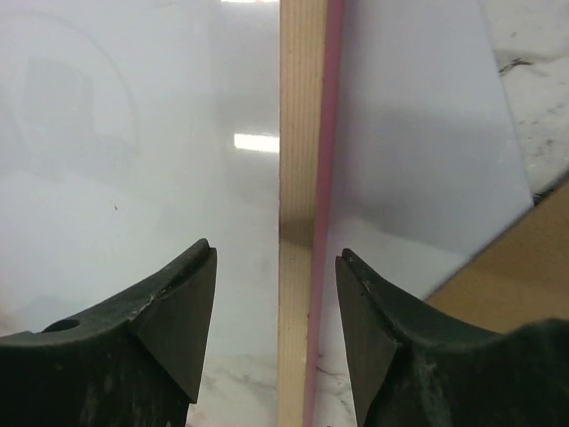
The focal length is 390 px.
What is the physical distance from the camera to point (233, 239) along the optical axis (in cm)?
19.6

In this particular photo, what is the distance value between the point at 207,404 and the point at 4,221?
0.19 m

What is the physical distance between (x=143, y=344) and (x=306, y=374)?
13.0 cm

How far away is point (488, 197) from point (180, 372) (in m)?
0.12

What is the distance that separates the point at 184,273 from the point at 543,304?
135 millimetres

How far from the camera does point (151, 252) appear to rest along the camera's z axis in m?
0.23

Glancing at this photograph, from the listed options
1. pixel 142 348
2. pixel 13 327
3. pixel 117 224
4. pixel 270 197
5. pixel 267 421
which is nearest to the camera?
pixel 142 348

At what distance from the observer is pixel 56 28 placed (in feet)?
0.59

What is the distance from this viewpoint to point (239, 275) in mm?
206

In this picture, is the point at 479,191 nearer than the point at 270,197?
Yes

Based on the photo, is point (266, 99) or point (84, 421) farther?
point (266, 99)

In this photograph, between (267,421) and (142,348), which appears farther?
(267,421)

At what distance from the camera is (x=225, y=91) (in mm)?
161

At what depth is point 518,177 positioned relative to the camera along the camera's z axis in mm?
133

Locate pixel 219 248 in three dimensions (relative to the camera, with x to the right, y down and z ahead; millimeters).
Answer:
(-34, 18, 203)

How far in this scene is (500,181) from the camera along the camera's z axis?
13.5 centimetres

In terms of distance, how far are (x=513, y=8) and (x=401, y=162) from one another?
0.193 feet

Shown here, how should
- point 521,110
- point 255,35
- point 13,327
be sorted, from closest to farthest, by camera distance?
point 521,110
point 255,35
point 13,327

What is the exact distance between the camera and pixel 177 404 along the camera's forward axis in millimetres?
111

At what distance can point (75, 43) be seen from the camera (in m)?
0.18

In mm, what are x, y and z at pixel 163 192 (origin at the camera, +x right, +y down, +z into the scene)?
(-62, -11, 200)

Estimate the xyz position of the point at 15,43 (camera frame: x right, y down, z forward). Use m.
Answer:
(-0.135, -0.085, 0.193)

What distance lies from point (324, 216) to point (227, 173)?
0.05 meters
